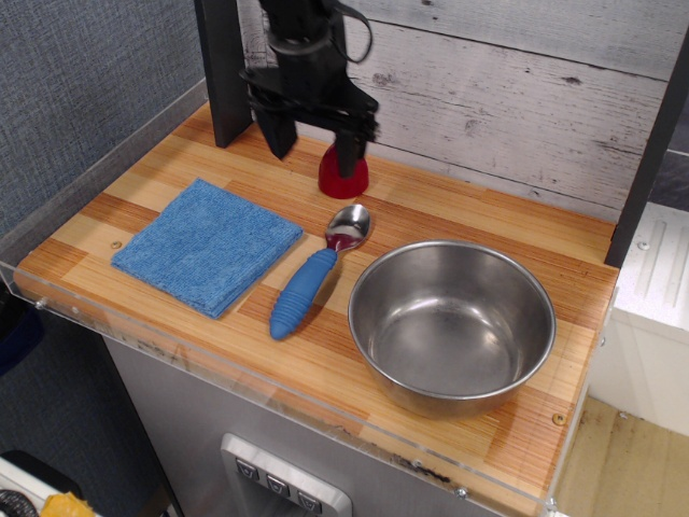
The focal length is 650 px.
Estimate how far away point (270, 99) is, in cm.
46.1
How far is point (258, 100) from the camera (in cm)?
45.9
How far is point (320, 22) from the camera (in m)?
0.395
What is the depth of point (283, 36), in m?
0.396
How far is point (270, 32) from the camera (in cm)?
40.5
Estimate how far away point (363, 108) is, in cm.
42.6
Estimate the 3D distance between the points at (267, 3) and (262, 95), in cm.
8.7
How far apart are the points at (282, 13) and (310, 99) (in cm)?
6.3
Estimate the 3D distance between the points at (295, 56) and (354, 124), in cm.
6.5
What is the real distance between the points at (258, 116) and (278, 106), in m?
0.016
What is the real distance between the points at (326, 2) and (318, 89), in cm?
6.0
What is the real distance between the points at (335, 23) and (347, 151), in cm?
8.4
